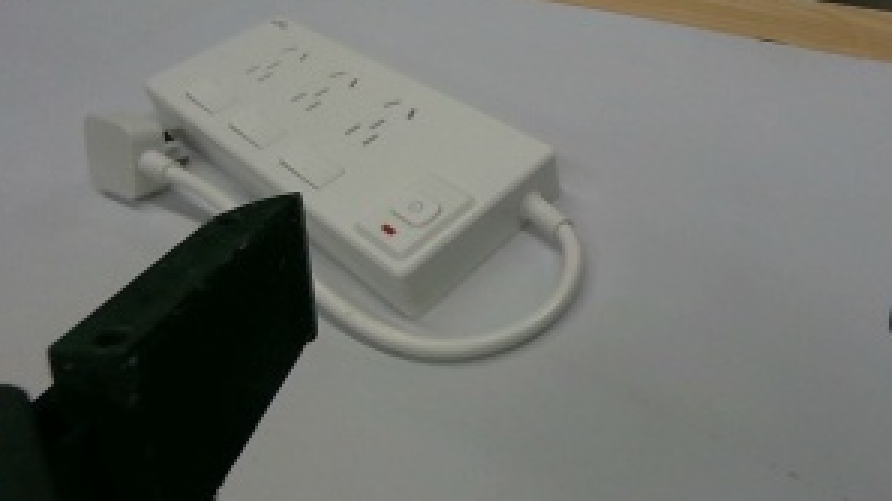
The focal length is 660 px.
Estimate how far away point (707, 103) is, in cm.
32.6
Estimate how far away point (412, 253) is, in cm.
23.1
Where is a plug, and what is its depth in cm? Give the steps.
Pixel: (124, 136)
Edges: (123, 116), (128, 200)
Span in pixels = √((128 − 123)² + (200 − 116)²) = 84 px
Physical span ≈ 3.9 cm
Distance = focal length × physical span / span in pixels = 660 × 3.9 / 84 = 30.6 cm
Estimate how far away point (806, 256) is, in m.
0.25
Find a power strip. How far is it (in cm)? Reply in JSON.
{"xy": [412, 172], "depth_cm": 26.5}
